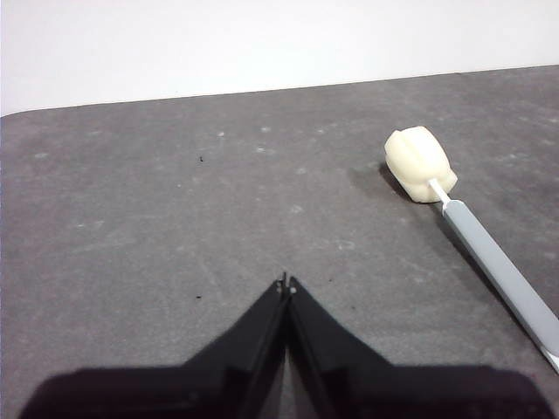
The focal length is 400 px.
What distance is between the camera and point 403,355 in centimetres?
24.6

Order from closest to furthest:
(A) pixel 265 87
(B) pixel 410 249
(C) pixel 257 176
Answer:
(B) pixel 410 249 → (C) pixel 257 176 → (A) pixel 265 87

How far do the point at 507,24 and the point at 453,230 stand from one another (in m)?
0.603

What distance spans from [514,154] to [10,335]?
531 millimetres

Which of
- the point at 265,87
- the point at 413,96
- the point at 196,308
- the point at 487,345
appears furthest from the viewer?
the point at 265,87

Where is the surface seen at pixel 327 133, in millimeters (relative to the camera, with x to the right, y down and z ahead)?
(57, -108, 554)

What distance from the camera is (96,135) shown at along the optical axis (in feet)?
1.859

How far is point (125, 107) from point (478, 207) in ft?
1.850

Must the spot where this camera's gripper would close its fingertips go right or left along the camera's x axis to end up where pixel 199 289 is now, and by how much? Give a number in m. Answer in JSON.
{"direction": "left", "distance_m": 0.065}

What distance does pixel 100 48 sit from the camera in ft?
2.090

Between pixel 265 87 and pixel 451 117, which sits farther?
pixel 265 87

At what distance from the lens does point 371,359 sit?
0.081 m

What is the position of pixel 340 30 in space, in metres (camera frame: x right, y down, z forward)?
(0.093, -0.310, 0.688)

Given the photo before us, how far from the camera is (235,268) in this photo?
319mm

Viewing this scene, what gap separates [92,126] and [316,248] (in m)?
0.443

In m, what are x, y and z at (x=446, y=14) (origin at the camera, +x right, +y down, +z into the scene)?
(0.284, -0.347, 0.706)

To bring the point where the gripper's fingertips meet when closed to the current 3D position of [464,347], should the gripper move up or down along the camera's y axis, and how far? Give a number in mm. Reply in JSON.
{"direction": "down", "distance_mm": 59}

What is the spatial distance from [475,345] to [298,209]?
0.197m

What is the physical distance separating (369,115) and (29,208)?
1.508 ft

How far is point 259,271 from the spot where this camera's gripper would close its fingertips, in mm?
185

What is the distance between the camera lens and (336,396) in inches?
2.50

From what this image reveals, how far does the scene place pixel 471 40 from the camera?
0.741 meters

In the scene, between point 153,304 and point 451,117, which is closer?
point 153,304

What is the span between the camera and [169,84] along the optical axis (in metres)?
0.688

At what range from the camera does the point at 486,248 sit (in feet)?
0.982

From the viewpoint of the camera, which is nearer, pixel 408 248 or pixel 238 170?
pixel 408 248

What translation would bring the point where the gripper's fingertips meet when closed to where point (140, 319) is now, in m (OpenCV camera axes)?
(-0.101, 0.049, 0.144)
